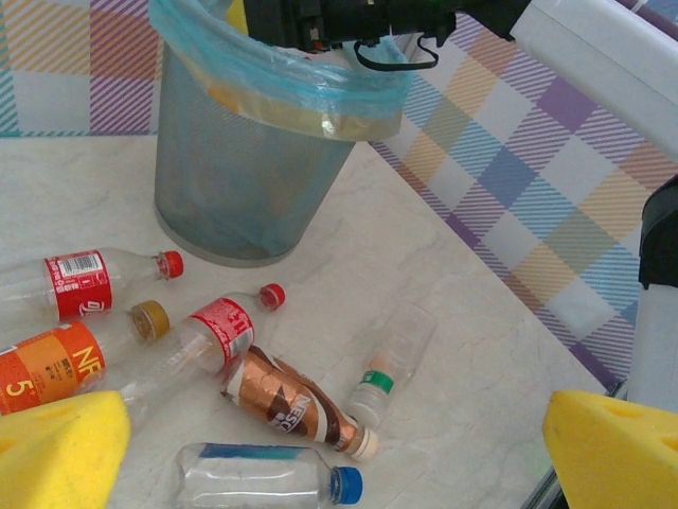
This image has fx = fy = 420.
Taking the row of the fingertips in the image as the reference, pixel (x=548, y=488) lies below it.
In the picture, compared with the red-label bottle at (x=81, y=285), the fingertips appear lower.
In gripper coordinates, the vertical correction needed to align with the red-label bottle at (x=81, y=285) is 119 millimeters down.
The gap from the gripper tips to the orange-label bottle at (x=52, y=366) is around 324 millimeters.
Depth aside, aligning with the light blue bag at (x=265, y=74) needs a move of 55 millimeters to the left and 57 millimeters up.
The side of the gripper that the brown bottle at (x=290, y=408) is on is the left.
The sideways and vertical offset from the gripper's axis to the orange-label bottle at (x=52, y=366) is 221 millimeters to the left and 147 millimeters down.
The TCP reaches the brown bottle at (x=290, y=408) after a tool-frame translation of 39 millimeters to the left, 222 millimeters down and 215 millimeters forward.
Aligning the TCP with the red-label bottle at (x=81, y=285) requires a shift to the left.
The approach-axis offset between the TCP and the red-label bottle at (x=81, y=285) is 261 millimeters.
